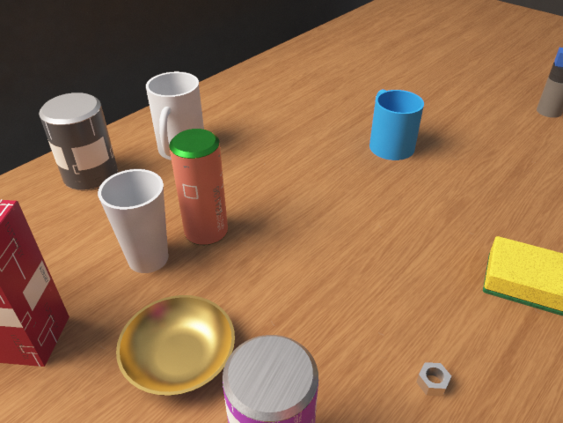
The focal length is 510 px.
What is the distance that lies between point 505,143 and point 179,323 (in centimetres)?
55.3

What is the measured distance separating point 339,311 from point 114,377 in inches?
9.06

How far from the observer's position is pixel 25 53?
31.44 inches

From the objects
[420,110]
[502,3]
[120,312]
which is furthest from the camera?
[502,3]

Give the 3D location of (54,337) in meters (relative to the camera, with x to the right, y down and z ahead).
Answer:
(-0.223, 0.124, 0.507)

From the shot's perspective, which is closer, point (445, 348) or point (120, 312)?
point (445, 348)

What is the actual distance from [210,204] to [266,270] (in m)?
0.10

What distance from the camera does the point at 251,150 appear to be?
2.502ft

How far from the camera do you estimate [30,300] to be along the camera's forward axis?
0.46m

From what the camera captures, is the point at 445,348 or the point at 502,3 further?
the point at 502,3

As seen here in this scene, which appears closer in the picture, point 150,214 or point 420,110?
point 150,214

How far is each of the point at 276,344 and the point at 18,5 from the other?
0.68 m

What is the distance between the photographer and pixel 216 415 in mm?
455

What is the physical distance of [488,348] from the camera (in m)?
0.51

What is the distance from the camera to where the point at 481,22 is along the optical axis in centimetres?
112.8

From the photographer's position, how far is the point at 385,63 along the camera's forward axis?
38.56 inches

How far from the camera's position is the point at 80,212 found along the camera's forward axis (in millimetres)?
658

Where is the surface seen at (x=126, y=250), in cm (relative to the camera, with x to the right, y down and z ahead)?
(-16.8, 4.2, 55.8)

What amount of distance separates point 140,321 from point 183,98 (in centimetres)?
31.2

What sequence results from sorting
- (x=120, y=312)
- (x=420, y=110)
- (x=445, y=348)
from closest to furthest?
(x=445, y=348), (x=120, y=312), (x=420, y=110)

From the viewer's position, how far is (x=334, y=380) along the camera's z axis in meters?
0.48

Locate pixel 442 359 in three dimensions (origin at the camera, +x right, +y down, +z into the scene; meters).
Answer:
(0.156, 0.142, 0.497)

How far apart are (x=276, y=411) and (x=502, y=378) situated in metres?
0.26
